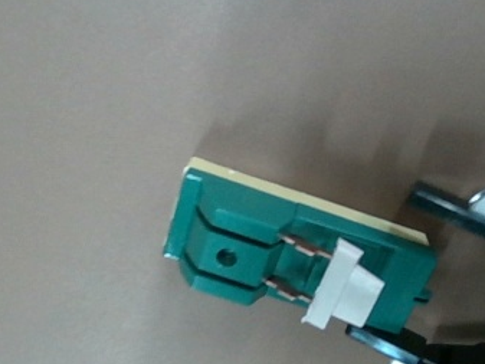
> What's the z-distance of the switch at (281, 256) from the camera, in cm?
24.5 centimeters
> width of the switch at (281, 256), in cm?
4.9 centimeters
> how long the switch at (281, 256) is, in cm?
11.9 centimeters
